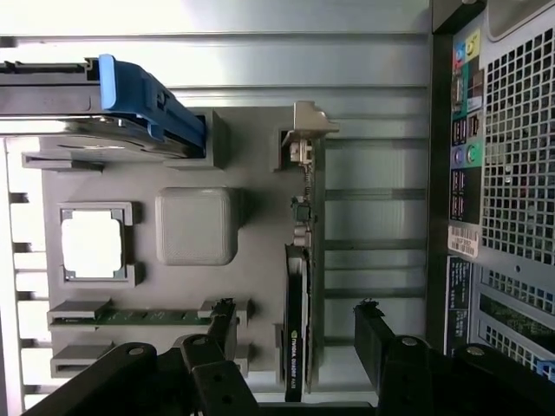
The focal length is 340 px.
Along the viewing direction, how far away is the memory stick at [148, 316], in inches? Depth: 10.0 in.
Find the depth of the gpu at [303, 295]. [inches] I'd estimate 7.5 in.
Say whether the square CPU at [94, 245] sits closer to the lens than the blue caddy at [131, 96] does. nope
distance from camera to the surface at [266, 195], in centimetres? It's 26.3 cm away.
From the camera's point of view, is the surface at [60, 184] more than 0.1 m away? yep
